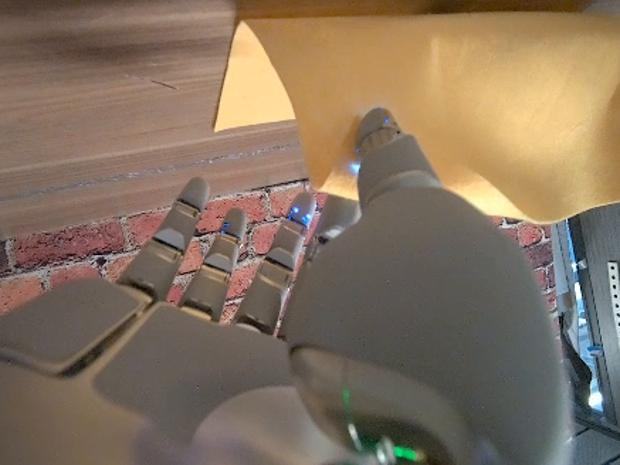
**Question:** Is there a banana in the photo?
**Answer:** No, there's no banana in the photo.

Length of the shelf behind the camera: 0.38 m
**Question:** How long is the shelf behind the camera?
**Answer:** 0.38 m

**Question:** please estimate depth for the felt sheet at pixel (481, 99)
(Unit: inches)
**Answer:** 7.1 inches

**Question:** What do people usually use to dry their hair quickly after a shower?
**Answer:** A hair dryer

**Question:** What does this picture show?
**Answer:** A grey robot hand is up against a yellow-orange sheet, with a wood-grain surface and a red brick pattern behind it.

**Question:** Tell me how far it is between the surface at (257, 14) and the felt sheet at pixel (481, 99). (Unit: inches)
**Answer:** 5.0 inches

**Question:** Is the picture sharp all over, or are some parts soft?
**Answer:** Some parts look soft, especially the nearest parts of the robot hand.

